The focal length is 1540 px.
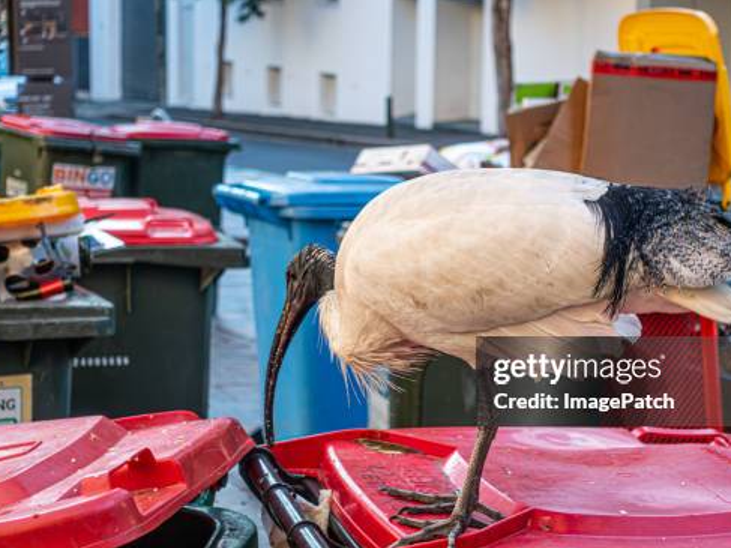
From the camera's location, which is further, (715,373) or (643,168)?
(643,168)

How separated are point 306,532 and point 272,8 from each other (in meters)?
27.7

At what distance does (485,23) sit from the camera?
79.5 ft

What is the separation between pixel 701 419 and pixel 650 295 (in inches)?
57.3

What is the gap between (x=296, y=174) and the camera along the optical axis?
6.57m

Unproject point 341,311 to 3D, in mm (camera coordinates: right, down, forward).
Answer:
(-61, 96, 3939)

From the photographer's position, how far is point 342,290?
152 inches

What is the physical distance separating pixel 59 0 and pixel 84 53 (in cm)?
2632

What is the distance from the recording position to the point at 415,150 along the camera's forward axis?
7.08 m

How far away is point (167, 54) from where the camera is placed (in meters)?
34.4

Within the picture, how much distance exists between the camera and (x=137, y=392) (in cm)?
638

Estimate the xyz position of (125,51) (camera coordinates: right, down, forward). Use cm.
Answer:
(-562, -520, 3613)

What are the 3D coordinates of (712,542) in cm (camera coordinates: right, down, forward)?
(68, 53, 300)

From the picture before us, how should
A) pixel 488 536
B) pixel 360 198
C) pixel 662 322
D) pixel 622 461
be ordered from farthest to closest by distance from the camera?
pixel 360 198 → pixel 662 322 → pixel 622 461 → pixel 488 536

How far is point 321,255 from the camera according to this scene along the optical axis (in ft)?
14.0

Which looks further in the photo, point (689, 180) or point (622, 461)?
point (689, 180)

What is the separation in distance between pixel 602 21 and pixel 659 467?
19062 millimetres

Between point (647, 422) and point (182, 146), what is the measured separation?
569cm

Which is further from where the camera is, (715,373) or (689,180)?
(689,180)

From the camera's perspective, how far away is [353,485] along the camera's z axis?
3439 mm

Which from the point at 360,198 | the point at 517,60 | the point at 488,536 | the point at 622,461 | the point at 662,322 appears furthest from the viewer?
the point at 517,60

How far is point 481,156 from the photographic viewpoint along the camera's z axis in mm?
9686

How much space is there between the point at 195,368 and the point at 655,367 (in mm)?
2360
